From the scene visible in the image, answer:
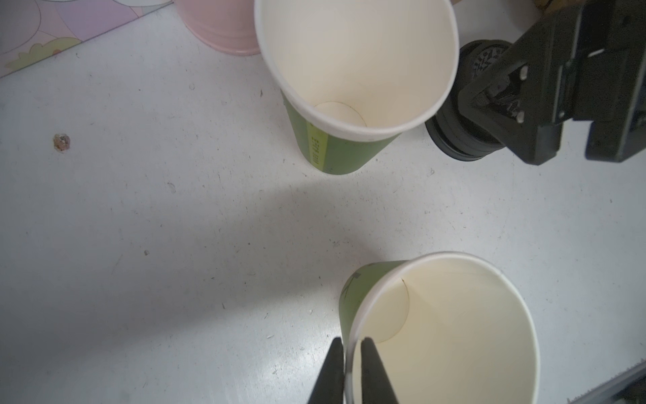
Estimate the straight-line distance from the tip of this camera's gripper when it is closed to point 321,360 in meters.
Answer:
0.112

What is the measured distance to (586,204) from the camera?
0.852ft

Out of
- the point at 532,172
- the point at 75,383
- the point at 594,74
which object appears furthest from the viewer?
the point at 532,172

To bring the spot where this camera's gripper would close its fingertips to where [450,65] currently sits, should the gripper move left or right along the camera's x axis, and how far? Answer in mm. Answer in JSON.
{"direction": "right", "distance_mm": 50}

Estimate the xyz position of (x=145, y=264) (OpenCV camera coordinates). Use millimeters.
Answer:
(-149, 34, 170)

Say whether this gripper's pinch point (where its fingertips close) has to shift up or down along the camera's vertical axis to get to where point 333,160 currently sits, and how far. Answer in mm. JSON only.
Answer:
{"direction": "up", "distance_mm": 87}

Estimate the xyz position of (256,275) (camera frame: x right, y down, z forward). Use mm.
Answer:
(-70, 45, 184)

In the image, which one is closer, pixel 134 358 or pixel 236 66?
pixel 134 358

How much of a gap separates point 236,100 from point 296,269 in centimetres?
14.6

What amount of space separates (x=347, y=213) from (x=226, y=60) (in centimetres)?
16.2

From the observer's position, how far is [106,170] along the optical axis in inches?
6.73

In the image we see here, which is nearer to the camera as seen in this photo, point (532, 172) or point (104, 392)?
point (104, 392)

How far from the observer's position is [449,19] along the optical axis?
0.346ft

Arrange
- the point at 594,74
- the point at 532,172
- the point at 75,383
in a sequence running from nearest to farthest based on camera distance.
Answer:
the point at 594,74
the point at 75,383
the point at 532,172

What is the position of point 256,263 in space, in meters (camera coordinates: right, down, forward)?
(-0.070, 0.036, 0.185)

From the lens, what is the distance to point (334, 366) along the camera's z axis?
7.4 centimetres

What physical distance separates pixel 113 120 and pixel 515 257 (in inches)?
14.81

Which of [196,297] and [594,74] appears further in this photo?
[196,297]

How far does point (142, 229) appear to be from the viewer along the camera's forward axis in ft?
0.564

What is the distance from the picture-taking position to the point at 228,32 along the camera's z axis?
0.564 feet

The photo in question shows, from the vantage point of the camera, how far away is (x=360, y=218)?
20.6 centimetres

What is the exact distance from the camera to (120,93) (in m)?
0.177

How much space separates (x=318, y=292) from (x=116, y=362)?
0.491 ft

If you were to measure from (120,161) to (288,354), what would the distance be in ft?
0.629

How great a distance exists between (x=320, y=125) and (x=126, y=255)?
179 mm

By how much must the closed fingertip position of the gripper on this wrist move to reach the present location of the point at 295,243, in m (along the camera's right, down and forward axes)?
(-0.040, -0.029, 0.097)

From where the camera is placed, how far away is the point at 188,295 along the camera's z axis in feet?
0.570
